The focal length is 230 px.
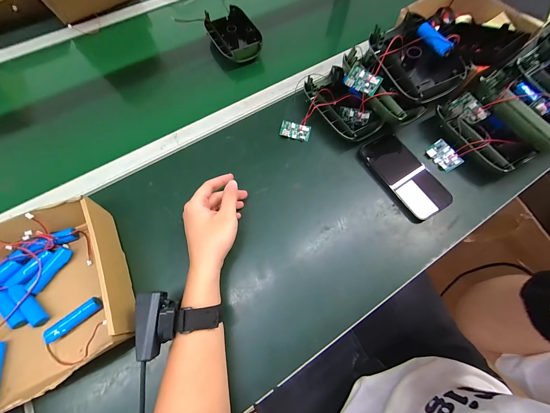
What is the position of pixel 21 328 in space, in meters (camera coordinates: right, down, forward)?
(-0.350, 0.168, 0.324)

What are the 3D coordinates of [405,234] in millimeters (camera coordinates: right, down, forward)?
(206, 44, 370)

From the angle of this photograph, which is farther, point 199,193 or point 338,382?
point 338,382

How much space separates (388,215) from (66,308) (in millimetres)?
501

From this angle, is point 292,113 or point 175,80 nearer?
point 292,113

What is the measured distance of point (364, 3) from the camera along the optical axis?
86.3 centimetres

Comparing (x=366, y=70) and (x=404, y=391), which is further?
(x=366, y=70)

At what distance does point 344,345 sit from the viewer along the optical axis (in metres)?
0.455

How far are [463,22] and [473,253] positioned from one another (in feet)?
2.007

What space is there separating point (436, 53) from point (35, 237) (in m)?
0.666

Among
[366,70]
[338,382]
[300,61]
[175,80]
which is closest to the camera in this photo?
[366,70]

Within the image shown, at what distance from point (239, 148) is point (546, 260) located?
749 millimetres

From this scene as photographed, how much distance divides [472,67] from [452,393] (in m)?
0.494

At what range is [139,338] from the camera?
0.832 feet

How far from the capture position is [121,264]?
34.7 centimetres

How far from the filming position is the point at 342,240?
0.368 m

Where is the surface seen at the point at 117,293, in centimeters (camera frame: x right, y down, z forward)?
(-21.6, 12.0, 32.2)

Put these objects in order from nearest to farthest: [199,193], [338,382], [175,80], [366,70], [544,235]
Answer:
[199,193] < [366,70] < [338,382] < [544,235] < [175,80]

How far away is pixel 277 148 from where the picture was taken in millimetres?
432

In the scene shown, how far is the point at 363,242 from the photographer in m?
0.366

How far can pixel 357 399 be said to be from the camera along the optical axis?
355mm

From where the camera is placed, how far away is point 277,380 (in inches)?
11.75

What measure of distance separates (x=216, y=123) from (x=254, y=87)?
0.187m
